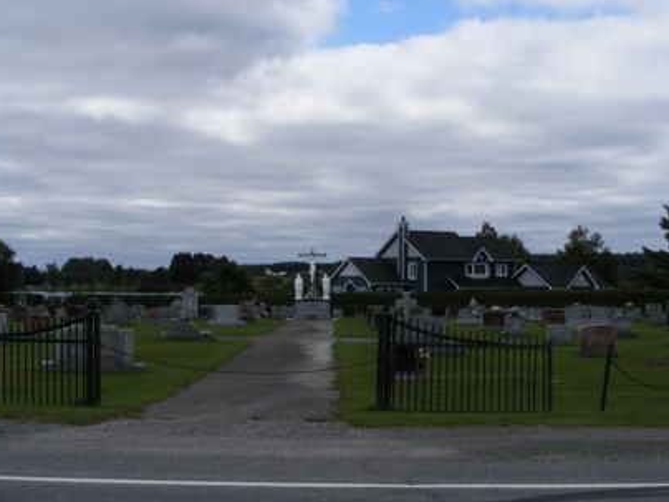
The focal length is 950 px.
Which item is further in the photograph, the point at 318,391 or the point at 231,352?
the point at 231,352

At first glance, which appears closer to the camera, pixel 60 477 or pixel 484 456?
pixel 60 477

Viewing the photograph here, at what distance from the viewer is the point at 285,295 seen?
7467 cm

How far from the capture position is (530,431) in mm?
11793

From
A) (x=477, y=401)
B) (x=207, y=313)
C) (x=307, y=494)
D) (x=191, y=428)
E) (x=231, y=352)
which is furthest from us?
(x=207, y=313)

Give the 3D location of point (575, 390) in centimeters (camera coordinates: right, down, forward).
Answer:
(480, 278, 1904)

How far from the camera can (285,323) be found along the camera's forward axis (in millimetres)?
51061

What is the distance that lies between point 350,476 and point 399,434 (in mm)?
3035

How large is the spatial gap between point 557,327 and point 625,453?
984 inches

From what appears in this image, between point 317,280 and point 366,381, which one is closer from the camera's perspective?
point 366,381

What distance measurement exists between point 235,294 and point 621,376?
5332 cm

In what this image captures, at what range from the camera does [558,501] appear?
753 cm

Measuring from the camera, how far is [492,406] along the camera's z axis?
15.8 m

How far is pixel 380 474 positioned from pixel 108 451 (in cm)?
299

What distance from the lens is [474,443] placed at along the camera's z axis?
35.3ft

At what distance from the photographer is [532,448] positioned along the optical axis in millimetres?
10367

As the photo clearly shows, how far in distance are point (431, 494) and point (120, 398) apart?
9.59 m

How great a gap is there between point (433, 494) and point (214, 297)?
213ft

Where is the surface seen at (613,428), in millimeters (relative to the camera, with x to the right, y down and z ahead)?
(3567, 2271, 12241)

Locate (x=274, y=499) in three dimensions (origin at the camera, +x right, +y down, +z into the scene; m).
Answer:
(-0.48, 1.95, 7.39)

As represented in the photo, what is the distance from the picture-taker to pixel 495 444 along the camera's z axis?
10625 mm

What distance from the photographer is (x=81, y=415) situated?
12.8 metres

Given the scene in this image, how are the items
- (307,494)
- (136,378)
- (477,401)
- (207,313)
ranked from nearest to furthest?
(307,494) → (477,401) → (136,378) → (207,313)
